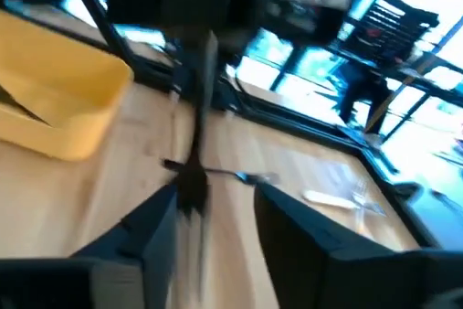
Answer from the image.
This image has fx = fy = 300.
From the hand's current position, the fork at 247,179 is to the right.
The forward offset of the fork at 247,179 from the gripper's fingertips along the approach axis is 29.0 centimetres.
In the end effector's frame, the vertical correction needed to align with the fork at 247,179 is 14.2 centimetres down.
